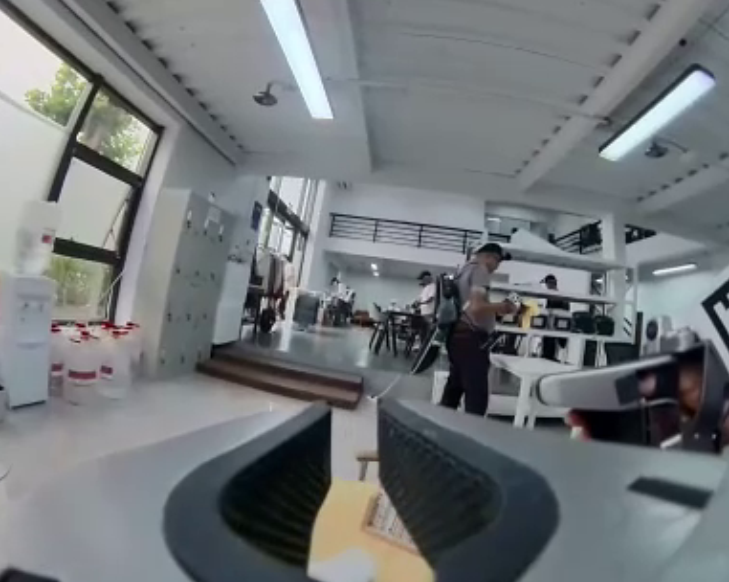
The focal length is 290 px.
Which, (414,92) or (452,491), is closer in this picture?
(452,491)

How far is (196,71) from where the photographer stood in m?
2.049

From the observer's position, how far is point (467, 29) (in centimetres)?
142.9

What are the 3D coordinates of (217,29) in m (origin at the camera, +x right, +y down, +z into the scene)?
(-1.145, -2.018, 1.561)

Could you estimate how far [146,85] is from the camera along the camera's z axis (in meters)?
1.905

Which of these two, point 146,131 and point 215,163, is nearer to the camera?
point 146,131

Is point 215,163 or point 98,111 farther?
point 215,163

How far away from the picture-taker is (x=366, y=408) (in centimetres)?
300.6

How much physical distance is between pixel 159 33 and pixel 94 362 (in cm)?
270.1

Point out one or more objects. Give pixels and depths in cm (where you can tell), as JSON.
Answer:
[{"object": "container", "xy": [347, 581]}, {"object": "person", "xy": [469, 330], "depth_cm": 225.1}]

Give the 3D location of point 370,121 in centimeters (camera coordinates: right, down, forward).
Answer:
(7.3, -179.0, 274.5)

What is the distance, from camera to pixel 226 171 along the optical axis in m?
3.593

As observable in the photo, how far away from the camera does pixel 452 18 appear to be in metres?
1.359

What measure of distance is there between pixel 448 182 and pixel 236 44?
9.453 feet

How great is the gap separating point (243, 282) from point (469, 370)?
300.6 cm

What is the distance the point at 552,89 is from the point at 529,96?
20.0 cm

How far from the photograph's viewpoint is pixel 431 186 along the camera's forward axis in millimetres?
3581

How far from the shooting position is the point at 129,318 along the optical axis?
2.406 m
